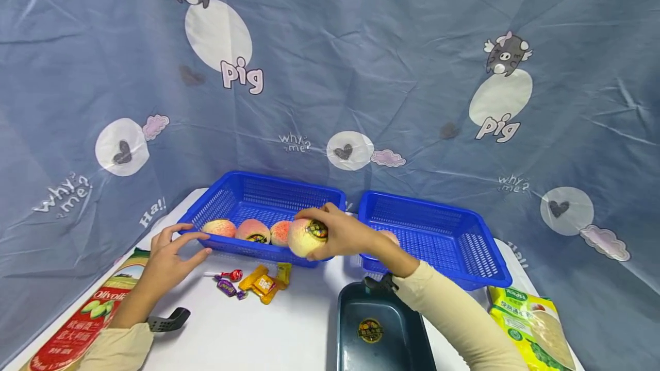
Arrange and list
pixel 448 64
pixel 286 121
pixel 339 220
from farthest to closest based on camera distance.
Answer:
pixel 286 121
pixel 448 64
pixel 339 220

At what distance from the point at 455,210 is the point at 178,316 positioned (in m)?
0.695

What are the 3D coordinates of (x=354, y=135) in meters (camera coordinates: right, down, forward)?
(0.045, -0.138, 0.621)

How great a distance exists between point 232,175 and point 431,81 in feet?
1.834

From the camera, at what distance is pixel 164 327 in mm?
398

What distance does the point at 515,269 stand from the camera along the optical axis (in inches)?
27.59

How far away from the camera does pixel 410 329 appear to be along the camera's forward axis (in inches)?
19.75

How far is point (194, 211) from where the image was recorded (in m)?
0.557

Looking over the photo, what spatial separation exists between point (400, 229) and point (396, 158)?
0.249m

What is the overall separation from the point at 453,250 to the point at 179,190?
819 millimetres

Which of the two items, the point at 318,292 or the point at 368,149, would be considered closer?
the point at 318,292

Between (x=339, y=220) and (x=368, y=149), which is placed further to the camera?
(x=368, y=149)

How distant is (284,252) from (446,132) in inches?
18.95

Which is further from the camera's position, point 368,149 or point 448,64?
point 368,149

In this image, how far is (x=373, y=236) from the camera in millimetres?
388

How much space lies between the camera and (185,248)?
569 mm

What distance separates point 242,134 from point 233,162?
10.5cm

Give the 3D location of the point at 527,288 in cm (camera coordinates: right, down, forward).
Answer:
(50.0, 30.1, 64.7)

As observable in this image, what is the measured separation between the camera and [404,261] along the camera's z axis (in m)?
0.372

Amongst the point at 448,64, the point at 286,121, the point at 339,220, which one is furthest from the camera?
the point at 286,121

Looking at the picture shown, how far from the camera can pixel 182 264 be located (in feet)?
1.425

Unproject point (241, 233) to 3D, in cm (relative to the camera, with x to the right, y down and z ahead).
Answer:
(-21.4, 12.1, 55.8)

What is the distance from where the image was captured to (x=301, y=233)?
426mm
